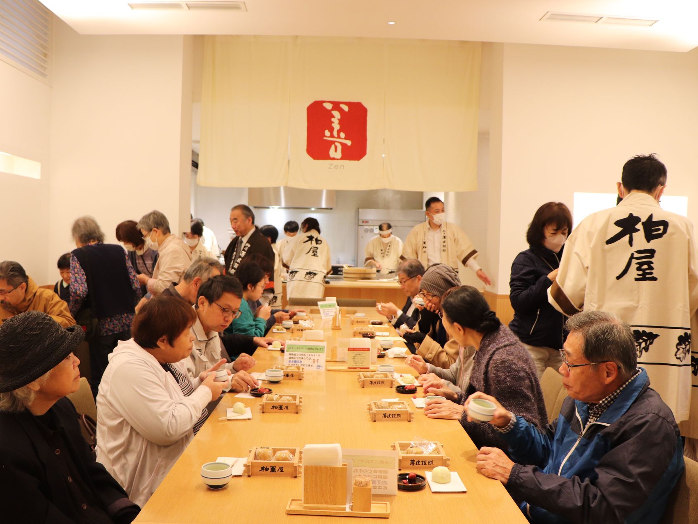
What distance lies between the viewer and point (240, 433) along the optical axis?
6.58 ft

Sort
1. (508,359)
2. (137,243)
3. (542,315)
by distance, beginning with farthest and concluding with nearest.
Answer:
(137,243) → (542,315) → (508,359)

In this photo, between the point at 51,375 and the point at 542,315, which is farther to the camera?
the point at 542,315

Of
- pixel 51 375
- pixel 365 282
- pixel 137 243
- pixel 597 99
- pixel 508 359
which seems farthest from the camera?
pixel 365 282

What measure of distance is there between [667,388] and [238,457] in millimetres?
1867

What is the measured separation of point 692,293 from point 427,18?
345 centimetres

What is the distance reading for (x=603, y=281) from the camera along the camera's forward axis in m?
2.71

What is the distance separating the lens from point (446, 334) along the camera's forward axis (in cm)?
392

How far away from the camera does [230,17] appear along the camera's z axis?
5.11m

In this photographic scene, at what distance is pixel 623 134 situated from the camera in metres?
6.12

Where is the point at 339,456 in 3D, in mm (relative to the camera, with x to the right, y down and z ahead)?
(-23, 476, 1449)

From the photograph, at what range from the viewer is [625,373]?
1.65 metres

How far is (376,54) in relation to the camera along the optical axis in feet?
21.6

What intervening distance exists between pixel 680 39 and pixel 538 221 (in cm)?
302

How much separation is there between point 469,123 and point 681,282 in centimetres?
441

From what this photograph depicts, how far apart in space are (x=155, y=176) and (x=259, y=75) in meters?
1.63

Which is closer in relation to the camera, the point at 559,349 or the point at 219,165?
the point at 559,349

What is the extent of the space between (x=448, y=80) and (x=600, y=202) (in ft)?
6.88

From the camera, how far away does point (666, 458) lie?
1.53m

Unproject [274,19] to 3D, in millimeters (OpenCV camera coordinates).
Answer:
(-652, -2111, 5174)

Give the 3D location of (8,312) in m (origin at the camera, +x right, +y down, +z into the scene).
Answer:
(-2.21, 0.33, 3.79)

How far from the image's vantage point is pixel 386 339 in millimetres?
3863

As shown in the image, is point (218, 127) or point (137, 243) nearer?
point (137, 243)
